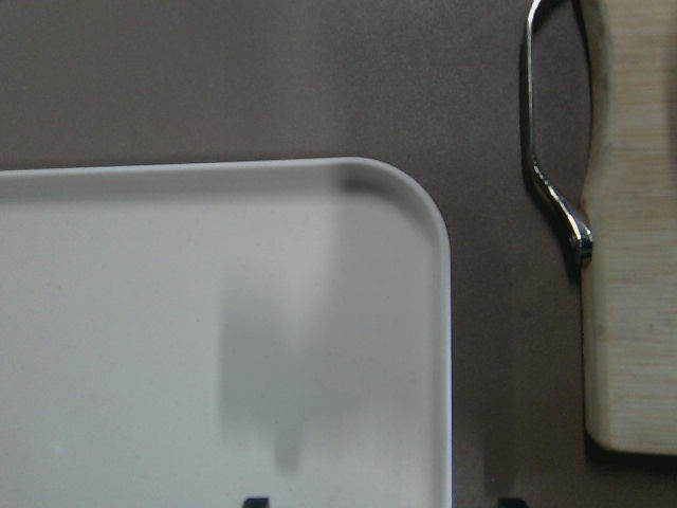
Query: how far away is point (332, 132) from the camera in this shot
Result: 18.0 centimetres
Query: Can you tell how far point (57, 185) is from the camera?
Result: 20.0 centimetres
Query: Looking at this photo, would you say point (653, 394) is nearer to the camera than point (294, 453)?
Result: yes
Query: From where the camera sits, does point (605, 274) lie nearer than point (158, 261)?
Result: yes
